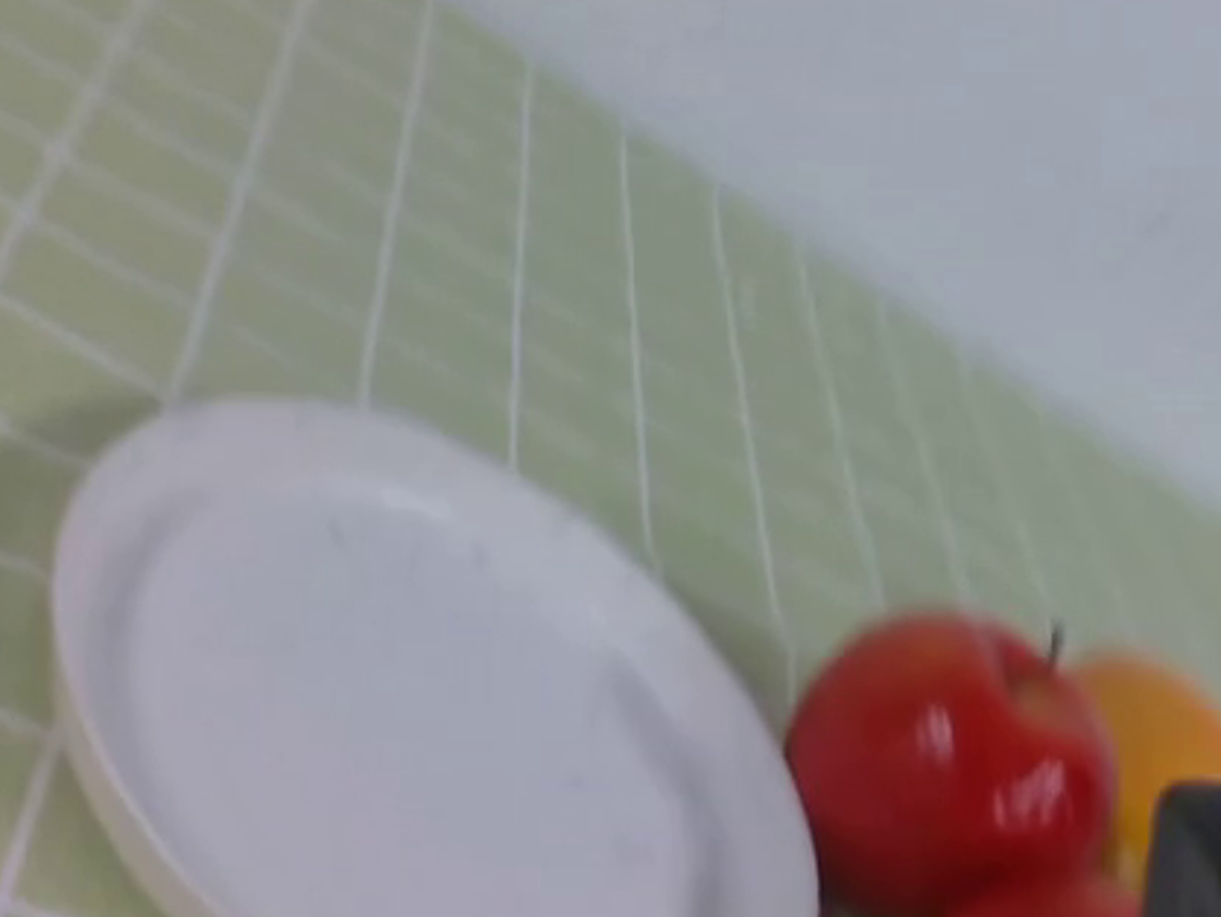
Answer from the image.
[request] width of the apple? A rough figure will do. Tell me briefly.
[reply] 7 centimeters or so.
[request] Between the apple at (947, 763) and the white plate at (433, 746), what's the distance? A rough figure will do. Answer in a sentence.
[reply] It's about 12 centimeters.
